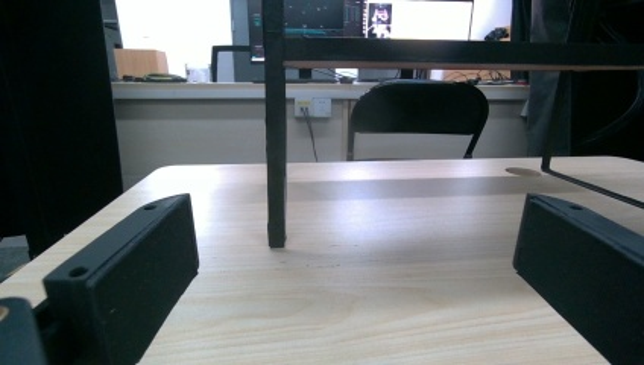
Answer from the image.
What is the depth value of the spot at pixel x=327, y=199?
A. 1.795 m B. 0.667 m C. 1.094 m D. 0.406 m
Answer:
D
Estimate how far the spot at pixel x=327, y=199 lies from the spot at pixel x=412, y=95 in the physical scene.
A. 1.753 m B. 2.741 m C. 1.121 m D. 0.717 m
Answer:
D
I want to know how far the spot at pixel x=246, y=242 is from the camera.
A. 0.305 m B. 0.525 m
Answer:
A
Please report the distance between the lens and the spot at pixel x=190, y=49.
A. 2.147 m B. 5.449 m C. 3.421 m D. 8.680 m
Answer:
C
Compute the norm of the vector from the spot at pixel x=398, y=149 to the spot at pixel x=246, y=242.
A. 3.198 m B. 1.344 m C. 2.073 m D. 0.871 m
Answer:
B
